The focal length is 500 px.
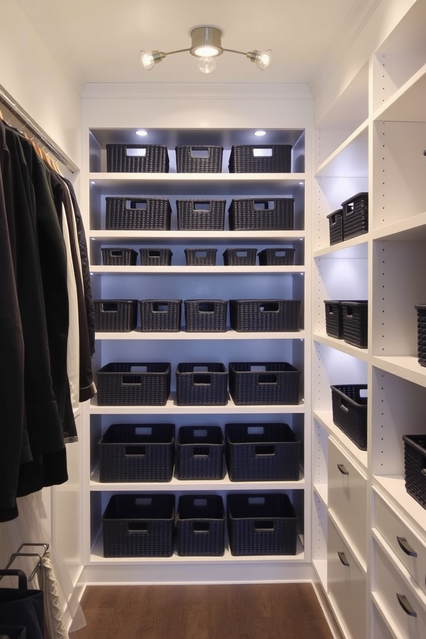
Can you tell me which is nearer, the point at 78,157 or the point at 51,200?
the point at 51,200

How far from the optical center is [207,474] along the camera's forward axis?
252 cm

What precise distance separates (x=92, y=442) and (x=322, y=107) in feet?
6.57

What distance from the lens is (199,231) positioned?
8.08 feet

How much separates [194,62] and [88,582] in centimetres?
254

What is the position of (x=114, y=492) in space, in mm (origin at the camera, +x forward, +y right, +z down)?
(2742, -538, 948)

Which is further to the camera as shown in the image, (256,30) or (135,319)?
(135,319)

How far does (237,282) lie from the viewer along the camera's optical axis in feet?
9.31

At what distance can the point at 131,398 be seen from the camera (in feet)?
8.15

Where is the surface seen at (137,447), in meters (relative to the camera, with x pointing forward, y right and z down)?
(2.55, -0.39, 0.66)

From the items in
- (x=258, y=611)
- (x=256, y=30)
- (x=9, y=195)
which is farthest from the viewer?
(x=258, y=611)

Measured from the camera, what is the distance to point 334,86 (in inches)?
82.4

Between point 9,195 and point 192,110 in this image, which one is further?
point 192,110

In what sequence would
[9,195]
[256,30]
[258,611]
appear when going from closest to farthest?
[9,195]
[256,30]
[258,611]

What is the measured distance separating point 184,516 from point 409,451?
5.28 feet

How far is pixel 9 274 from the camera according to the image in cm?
102

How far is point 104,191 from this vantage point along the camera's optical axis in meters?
2.75

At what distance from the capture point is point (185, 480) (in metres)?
2.50

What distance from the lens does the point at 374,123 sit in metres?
1.62

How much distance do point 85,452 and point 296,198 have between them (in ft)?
5.79

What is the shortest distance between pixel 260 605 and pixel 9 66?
7.91 feet

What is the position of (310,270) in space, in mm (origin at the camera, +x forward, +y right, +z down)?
(2508, 490, -250)

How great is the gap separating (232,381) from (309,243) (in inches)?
32.2
